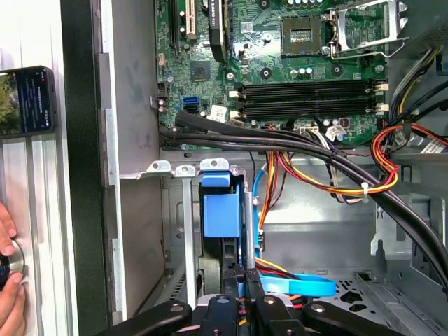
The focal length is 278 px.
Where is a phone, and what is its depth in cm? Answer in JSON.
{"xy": [27, 100], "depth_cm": 32.7}
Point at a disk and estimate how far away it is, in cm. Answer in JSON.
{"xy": [223, 218], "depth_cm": 16.7}
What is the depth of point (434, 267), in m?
0.19
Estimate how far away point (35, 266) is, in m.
0.35
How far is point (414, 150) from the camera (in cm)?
26.1
